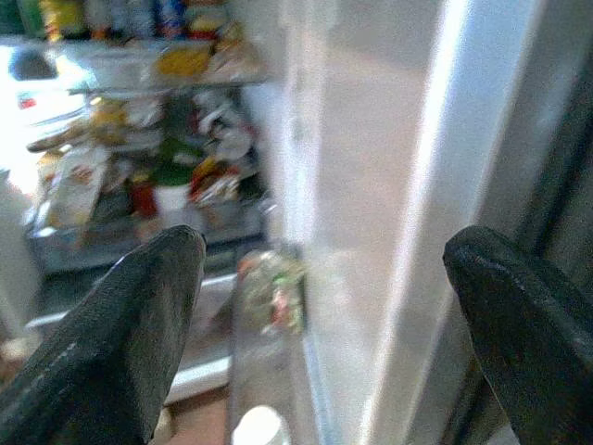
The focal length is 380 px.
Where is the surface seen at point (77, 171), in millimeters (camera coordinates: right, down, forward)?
(-388, -81, 665)

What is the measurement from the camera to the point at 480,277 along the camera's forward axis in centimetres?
8.2

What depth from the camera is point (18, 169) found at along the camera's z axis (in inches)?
26.39

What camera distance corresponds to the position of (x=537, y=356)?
0.066m

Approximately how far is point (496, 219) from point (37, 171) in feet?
2.642

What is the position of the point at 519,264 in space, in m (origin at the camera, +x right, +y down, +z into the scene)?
(0.045, 0.010, 0.073)

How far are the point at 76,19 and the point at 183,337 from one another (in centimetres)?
79.2

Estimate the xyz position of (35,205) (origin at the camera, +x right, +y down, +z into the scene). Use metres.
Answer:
(-0.492, -0.020, 0.706)

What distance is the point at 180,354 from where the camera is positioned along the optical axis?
0.290 feet

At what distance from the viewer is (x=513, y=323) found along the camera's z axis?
7.2 cm

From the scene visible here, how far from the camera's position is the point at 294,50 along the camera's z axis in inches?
22.86

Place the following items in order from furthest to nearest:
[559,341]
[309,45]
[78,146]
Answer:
[78,146] > [309,45] > [559,341]

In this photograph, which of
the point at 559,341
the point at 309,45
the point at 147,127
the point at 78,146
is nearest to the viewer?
the point at 559,341

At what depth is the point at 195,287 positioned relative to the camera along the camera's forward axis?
9.7 centimetres

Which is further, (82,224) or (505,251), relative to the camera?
(82,224)

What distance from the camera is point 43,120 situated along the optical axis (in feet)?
2.106

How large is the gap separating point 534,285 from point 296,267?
55.7cm

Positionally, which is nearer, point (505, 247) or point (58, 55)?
point (505, 247)

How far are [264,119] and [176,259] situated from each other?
705 millimetres

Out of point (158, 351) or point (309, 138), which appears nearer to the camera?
point (158, 351)

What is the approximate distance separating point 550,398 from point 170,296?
0.073 m

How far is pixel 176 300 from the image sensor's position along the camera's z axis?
0.081 metres

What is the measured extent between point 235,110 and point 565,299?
791 millimetres
